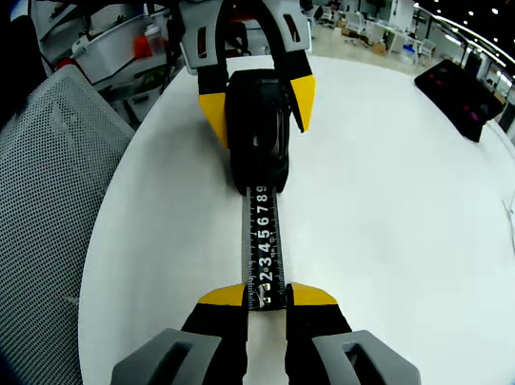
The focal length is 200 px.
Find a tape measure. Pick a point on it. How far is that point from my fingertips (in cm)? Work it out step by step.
Where the fingertips would meet: at (273, 275), depth ≈ 12.5 cm
Tape measure: at (262, 235), depth ≈ 13.6 cm
Ahead = object depth - fingertip depth = 13.6 - 12.5 = 1.1 cm
Right of the fingertips ≈ -0.8 cm
Down from the fingertips ≈ -2.6 cm
Distance = √(ahead² + right² + down²) = √(1.1² + (-0.8)² + (-2.6)²) = 2.9 cm
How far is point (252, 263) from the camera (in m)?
0.121
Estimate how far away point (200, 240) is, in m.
0.148
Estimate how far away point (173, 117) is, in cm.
25.6
